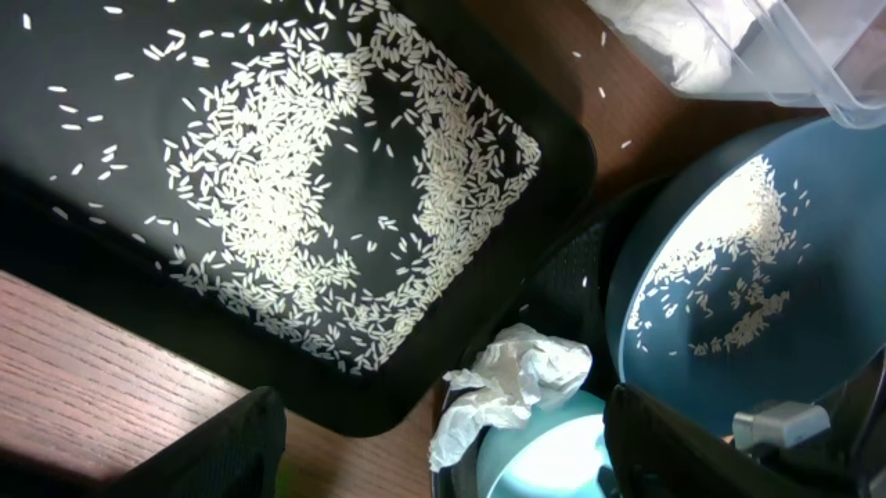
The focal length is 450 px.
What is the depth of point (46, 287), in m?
0.175
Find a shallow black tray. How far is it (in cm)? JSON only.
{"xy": [85, 262], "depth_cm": 19.5}
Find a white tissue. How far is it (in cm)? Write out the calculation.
Location: (530, 368)
Opposite edges: (479, 356), (519, 426)
Size in the image = sqrt((519 - 479)^2 + (426 - 356)^2) = 81 px
Actual size ≈ 4.4 cm
Distance = focal length * actual size / size in the image = 450 * 4.4 / 81 = 24.4 cm
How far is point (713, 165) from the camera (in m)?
0.224
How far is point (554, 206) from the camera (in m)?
0.237
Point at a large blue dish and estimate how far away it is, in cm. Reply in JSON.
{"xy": [823, 338], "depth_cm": 29.6}
